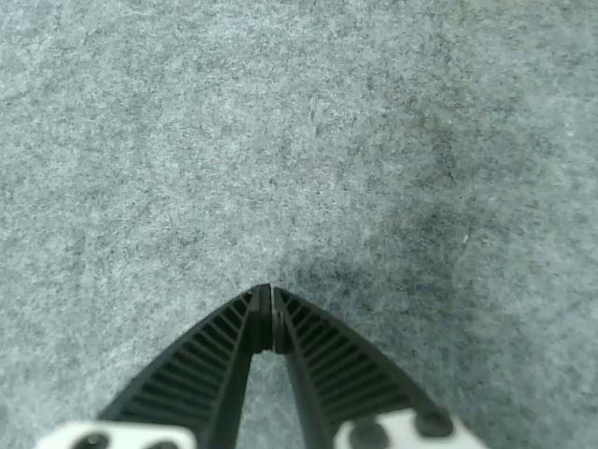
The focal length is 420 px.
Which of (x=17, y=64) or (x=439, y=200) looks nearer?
(x=439, y=200)

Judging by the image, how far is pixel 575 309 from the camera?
149 mm

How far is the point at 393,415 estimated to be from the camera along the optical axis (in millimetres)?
75

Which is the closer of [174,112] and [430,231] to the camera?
[430,231]

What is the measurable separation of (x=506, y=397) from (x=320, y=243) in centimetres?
8.2

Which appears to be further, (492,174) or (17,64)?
(17,64)

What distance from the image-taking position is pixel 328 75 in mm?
180

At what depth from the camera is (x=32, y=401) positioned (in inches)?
5.87

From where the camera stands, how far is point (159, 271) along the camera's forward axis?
16.0 cm

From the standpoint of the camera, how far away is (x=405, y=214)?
0.529ft

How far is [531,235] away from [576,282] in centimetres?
2.2

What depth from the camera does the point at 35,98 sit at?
18.5 cm

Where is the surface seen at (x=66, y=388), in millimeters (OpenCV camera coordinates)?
(-82, 58, 150)

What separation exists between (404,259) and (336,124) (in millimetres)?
61

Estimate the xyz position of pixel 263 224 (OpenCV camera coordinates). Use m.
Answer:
(-0.013, 0.000, 0.163)

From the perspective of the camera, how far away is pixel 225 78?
0.183 m

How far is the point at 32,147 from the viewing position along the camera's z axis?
0.178 meters

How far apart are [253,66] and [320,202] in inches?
2.70

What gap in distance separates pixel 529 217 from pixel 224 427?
132mm

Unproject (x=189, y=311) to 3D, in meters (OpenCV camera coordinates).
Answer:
(-0.040, 0.032, 0.155)

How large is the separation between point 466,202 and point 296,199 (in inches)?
2.56
